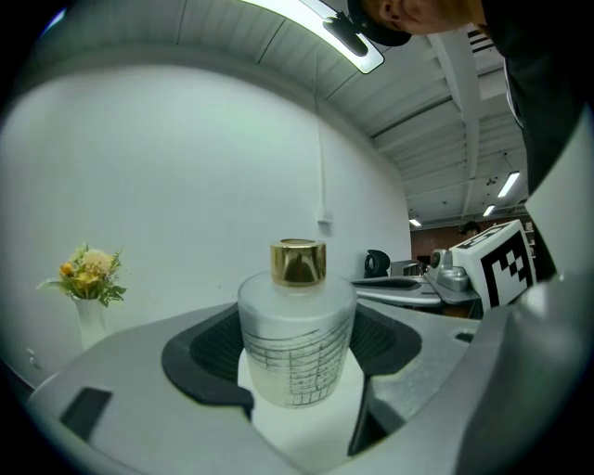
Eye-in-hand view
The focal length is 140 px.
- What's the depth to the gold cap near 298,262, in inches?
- 2.6 in
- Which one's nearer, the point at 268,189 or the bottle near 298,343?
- the bottle near 298,343
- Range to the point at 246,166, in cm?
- 57.7 cm
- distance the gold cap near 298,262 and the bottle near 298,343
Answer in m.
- 0.040 m
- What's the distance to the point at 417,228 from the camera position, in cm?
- 493.4 cm
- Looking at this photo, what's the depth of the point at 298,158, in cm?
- 75.6 cm
